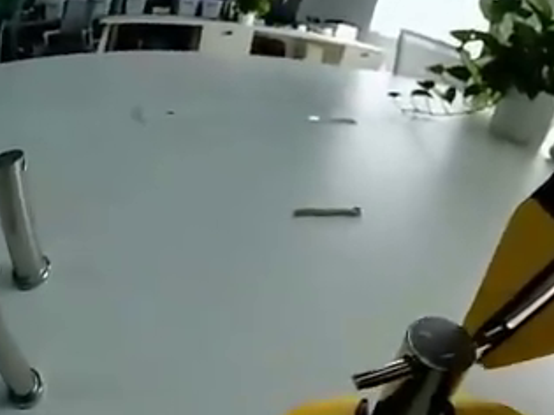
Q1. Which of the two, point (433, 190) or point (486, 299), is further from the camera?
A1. point (433, 190)

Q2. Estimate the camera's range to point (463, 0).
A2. around 272.2 cm

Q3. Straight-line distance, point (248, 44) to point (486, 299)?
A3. around 278.9 cm

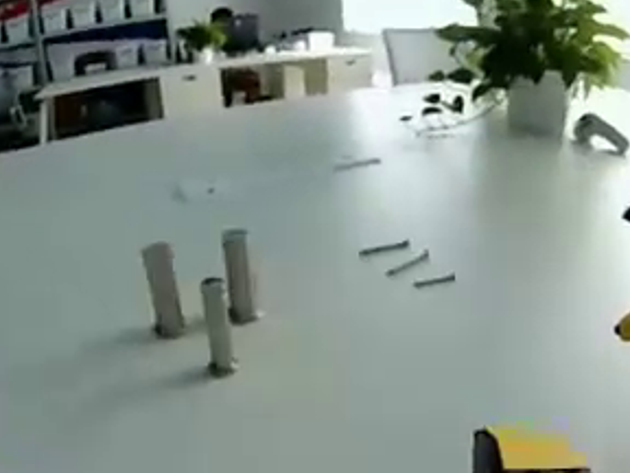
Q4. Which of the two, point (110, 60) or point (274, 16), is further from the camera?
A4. point (274, 16)

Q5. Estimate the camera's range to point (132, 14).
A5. around 433.7 cm

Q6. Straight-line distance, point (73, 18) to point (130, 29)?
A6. around 64.8 cm

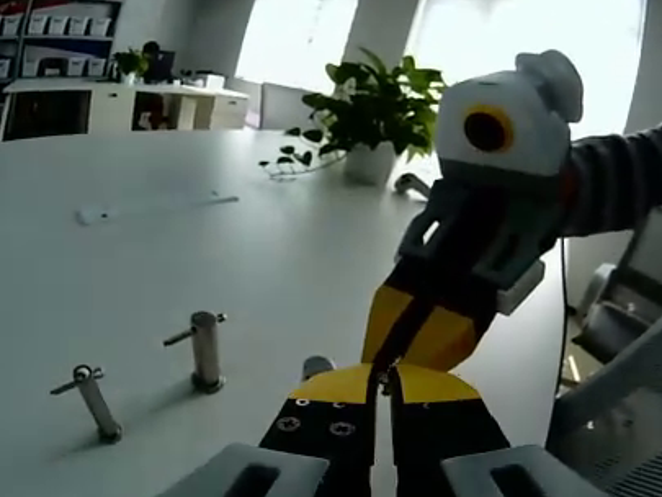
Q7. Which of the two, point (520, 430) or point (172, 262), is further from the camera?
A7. point (172, 262)

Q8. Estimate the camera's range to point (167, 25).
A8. around 402.0 cm

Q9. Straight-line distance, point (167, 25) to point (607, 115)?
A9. around 557.9 cm

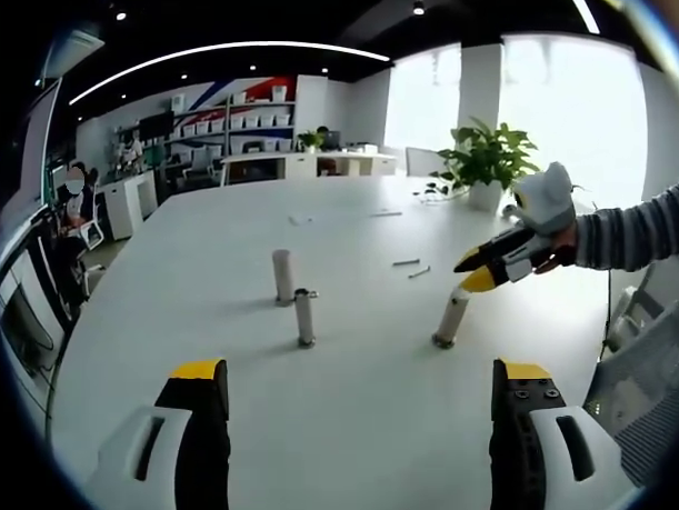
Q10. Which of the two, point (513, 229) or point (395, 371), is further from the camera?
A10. point (513, 229)

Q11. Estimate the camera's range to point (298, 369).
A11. around 19.3 cm

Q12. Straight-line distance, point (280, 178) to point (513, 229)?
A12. around 317.7 cm

